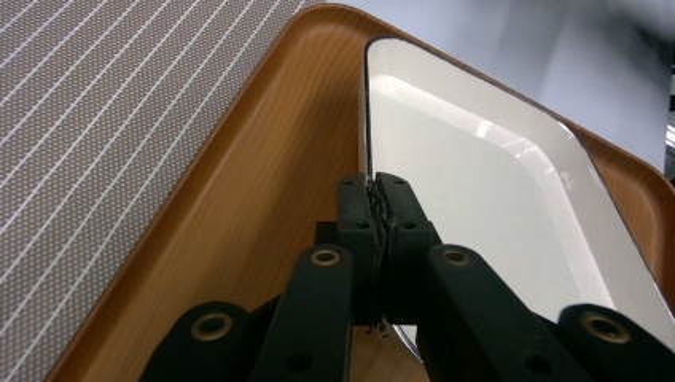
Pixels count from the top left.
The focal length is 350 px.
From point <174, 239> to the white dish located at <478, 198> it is 15.2 cm.
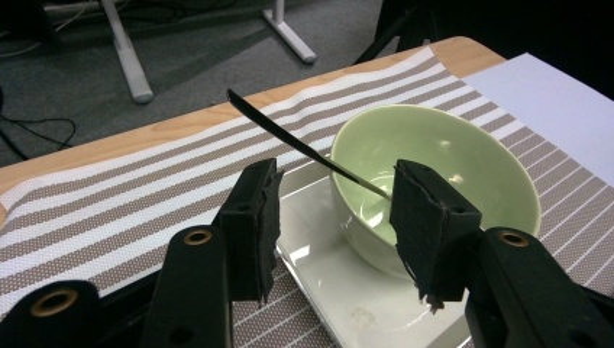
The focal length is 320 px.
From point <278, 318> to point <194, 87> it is 124.8 cm.
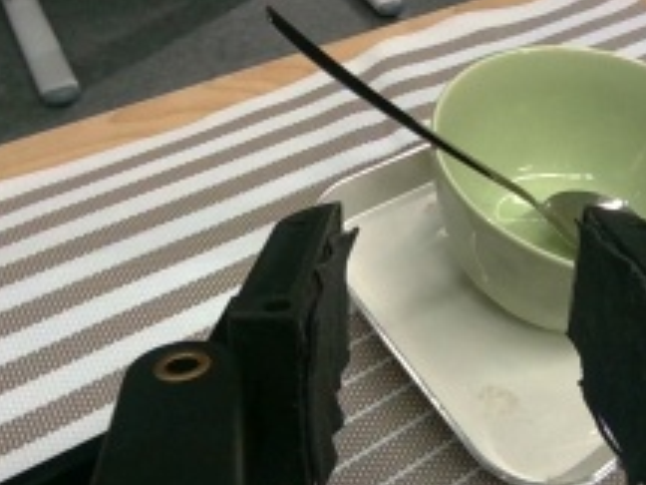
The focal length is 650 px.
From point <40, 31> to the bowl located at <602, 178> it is 137.0 cm.
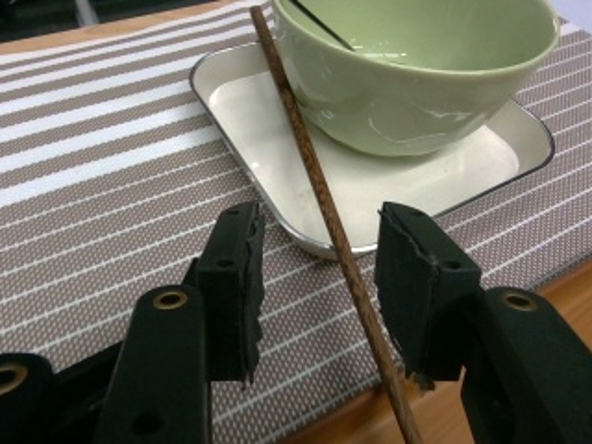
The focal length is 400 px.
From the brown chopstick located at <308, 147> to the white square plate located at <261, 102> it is 6.8 cm.
